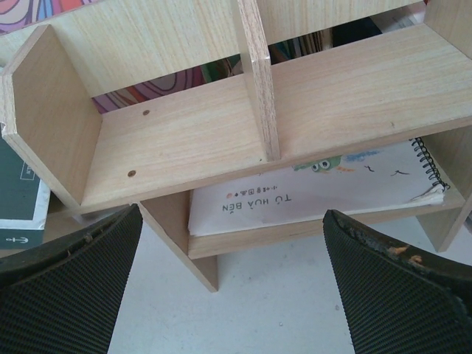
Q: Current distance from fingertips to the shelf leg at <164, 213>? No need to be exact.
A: 0.18 m
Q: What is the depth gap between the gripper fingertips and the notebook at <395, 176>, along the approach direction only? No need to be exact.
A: 0.13 m
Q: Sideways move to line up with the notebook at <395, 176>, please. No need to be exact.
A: right 0.18 m
